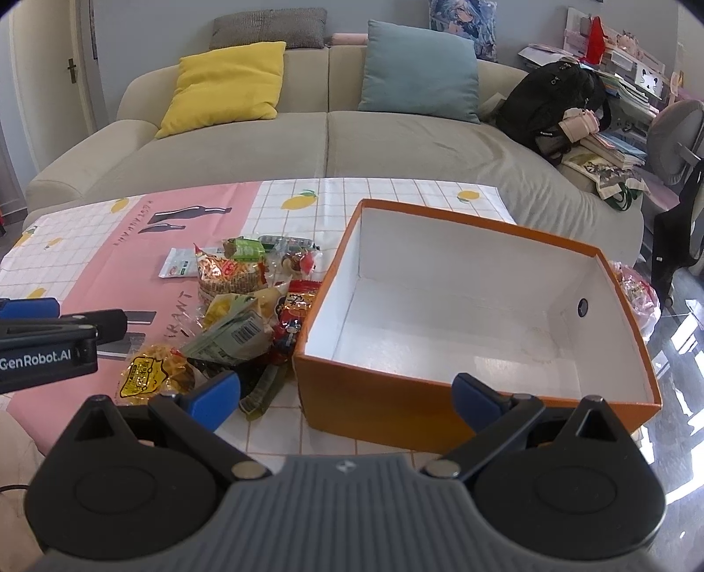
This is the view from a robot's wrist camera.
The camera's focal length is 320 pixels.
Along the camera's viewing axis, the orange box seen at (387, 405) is twenty-one centimetres out.
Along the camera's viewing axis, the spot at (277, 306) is twenty-nine centimetres out.
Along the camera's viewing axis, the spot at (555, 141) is eighty-two centimetres out.
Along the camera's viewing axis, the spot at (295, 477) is five centimetres out.
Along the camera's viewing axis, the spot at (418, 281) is forty centimetres out.
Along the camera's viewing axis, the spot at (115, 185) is sixty-nine centimetres out.
